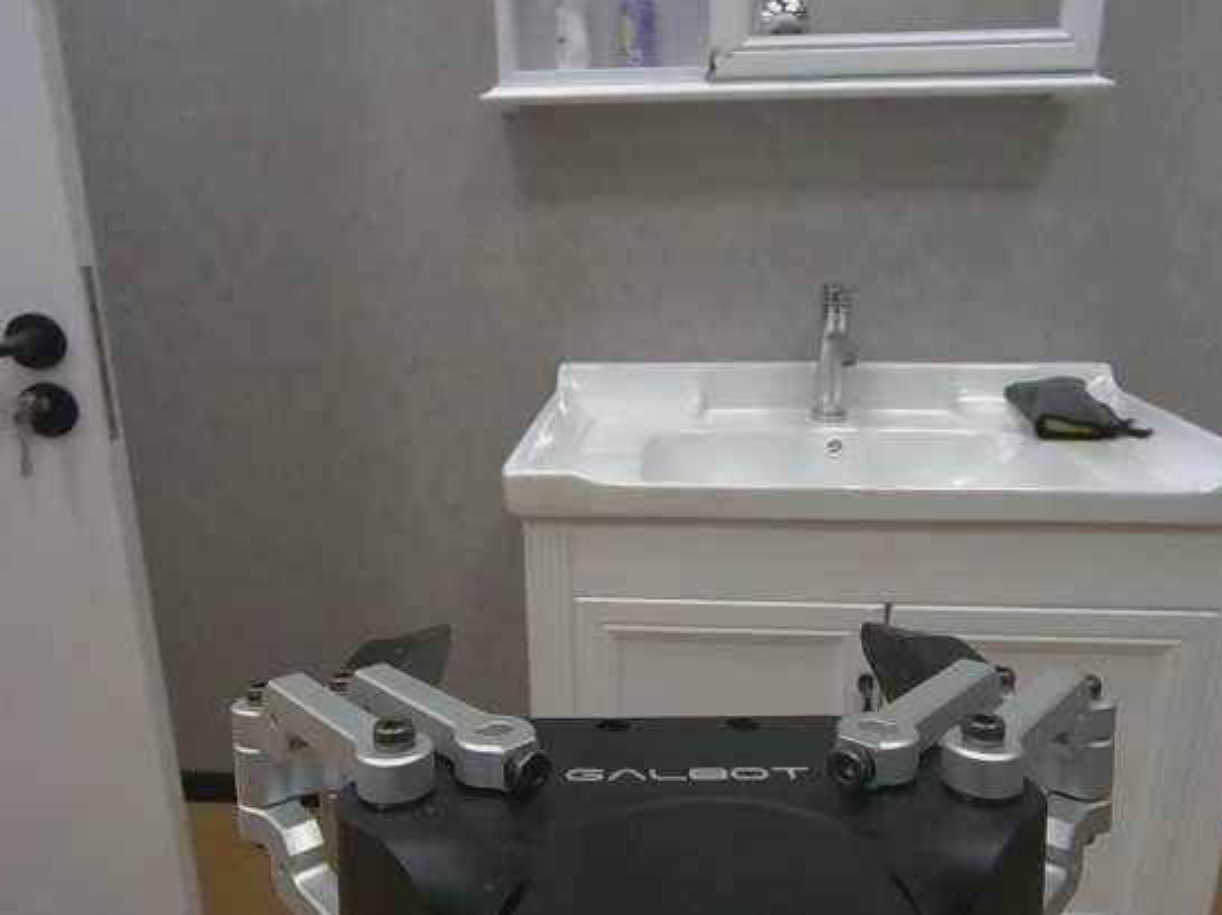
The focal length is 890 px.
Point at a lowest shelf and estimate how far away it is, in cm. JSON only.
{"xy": [654, 88], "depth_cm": 110.8}
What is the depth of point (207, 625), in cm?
150.7
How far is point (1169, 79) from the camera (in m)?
1.173
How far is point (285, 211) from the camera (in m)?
1.312
